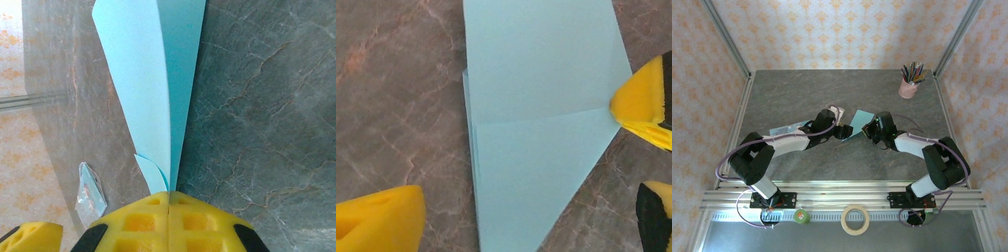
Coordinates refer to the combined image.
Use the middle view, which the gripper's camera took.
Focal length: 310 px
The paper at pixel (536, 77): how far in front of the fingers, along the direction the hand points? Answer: 4.1 in
